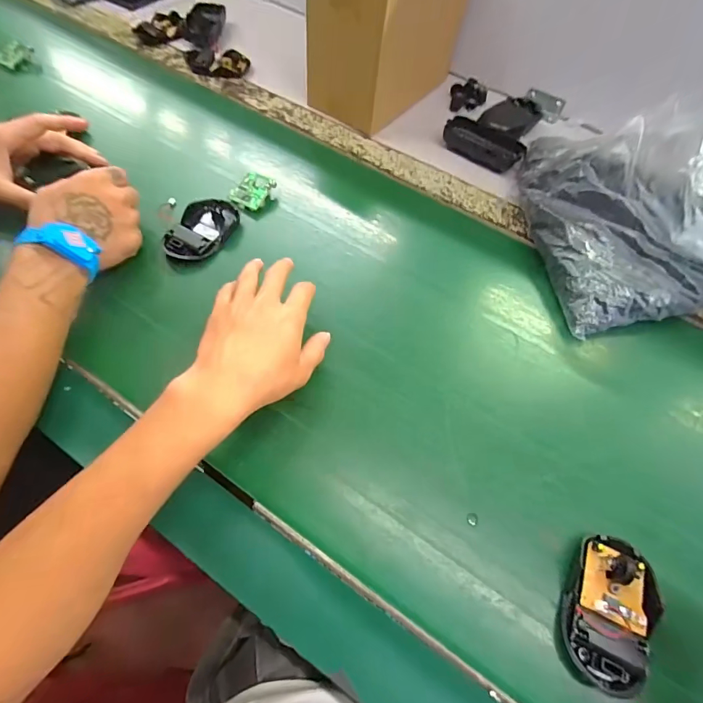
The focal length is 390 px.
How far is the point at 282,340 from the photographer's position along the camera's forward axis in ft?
0.94

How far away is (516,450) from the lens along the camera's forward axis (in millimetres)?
334

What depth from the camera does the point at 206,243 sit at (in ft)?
1.38

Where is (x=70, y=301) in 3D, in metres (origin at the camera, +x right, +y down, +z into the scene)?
(-0.248, -0.044, 0.342)

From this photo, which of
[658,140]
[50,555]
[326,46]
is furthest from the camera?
[326,46]

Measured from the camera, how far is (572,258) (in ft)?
1.33

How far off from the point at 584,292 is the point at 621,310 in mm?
39

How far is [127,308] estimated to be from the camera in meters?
0.39

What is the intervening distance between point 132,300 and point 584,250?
1.537ft

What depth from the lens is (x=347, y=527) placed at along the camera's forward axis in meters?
0.30

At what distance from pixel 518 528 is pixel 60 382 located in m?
0.40

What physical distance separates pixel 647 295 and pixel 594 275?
5.2cm

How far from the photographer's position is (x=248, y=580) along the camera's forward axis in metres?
0.28

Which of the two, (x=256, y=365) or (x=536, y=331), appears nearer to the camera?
(x=256, y=365)

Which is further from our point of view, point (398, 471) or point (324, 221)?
point (324, 221)

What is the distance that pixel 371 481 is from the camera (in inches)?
12.57

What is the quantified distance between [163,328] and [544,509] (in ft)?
1.27

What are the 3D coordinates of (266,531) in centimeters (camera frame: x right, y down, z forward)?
(-6.6, 13.9, 29.8)

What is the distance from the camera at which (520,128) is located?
1.778 ft

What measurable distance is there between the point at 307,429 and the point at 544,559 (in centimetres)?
21.1

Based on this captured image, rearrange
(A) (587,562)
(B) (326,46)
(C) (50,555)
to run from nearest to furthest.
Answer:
(C) (50,555) → (A) (587,562) → (B) (326,46)

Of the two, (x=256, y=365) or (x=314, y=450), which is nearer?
(x=256, y=365)

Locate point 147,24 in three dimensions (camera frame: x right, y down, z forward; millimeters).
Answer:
(-335, -538, 636)
